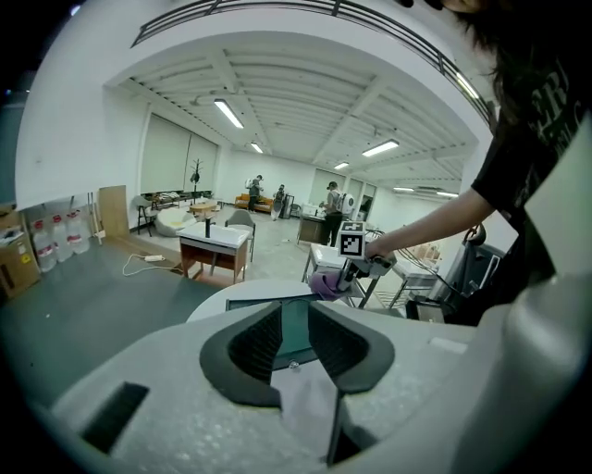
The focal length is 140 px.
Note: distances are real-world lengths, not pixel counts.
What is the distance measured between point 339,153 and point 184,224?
469.7cm

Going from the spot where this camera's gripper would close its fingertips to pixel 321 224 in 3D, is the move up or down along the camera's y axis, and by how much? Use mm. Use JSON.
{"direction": "up", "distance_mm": 274}

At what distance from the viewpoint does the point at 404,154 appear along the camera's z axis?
2679 mm

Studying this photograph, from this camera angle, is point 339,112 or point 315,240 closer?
point 339,112

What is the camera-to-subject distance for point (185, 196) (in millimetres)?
3554

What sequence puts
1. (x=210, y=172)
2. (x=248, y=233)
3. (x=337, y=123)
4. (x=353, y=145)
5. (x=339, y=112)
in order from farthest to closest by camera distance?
(x=210, y=172) → (x=353, y=145) → (x=337, y=123) → (x=339, y=112) → (x=248, y=233)

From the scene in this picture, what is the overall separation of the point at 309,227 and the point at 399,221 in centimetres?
360.2

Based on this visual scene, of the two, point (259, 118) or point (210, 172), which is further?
point (210, 172)

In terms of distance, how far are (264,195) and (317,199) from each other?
1.996m

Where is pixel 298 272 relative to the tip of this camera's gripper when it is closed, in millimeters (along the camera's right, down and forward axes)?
(22, 604, 2176)

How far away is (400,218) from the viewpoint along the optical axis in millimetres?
4415

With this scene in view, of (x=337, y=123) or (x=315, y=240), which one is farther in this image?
(x=315, y=240)

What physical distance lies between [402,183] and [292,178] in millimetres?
4005

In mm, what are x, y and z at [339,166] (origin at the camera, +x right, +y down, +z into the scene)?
(1486, -2308, 4412)

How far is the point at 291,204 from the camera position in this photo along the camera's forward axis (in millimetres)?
5169

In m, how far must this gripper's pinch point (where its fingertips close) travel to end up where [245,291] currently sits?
0.377

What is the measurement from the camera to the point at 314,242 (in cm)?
354.3

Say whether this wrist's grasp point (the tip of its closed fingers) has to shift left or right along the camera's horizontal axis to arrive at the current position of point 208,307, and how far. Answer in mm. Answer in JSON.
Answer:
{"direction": "left", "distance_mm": 247}

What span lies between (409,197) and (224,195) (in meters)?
7.090

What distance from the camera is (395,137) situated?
6.892 feet

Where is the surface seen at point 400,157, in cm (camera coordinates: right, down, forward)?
(270.8, -198.1, 290.4)

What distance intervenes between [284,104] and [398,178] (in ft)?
14.635

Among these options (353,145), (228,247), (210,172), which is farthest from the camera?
(210,172)

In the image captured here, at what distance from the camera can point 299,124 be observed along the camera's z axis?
2819 mm

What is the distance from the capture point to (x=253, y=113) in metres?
2.470

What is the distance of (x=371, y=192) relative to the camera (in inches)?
176.42

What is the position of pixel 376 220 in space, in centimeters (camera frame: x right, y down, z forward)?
(282.6, -45.0, 457.7)
